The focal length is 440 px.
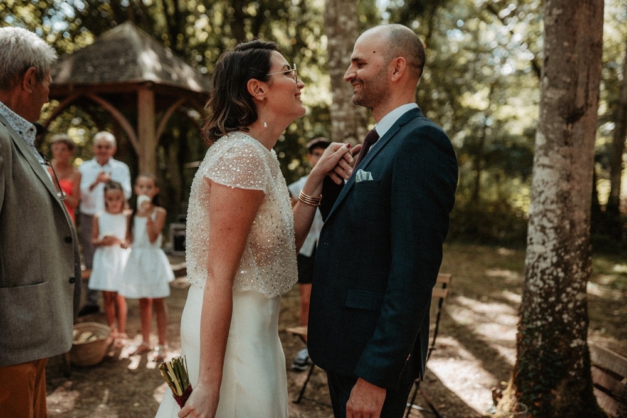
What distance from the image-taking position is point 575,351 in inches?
133

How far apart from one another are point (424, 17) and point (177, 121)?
9747 millimetres

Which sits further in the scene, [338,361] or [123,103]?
[123,103]

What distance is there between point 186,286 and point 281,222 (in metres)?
7.09

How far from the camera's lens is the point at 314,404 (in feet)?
13.7

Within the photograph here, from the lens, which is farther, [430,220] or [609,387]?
[609,387]

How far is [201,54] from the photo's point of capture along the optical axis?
16234mm

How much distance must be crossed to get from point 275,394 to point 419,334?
648 millimetres

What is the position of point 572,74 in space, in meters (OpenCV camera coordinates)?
(1.88, -0.97, 3.20)

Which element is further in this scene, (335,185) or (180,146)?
(180,146)

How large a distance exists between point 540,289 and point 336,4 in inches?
152

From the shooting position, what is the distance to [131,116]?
15164 millimetres

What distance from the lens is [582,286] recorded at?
3.36 m

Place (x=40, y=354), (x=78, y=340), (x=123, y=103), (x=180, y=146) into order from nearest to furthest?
1. (x=40, y=354)
2. (x=78, y=340)
3. (x=123, y=103)
4. (x=180, y=146)

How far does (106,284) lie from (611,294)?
8931mm

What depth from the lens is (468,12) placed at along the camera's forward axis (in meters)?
15.2

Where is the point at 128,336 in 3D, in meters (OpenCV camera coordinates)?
(-2.36, 1.63, 5.63)

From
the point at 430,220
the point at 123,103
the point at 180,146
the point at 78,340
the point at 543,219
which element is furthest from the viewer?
the point at 180,146

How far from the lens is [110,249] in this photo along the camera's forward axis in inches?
210

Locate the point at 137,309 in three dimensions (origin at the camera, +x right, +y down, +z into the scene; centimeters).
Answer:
(-267, 153, 671)

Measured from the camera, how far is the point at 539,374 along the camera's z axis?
3.41 meters

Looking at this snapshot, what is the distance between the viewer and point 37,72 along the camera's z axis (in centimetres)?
211

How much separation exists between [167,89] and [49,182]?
6543 millimetres
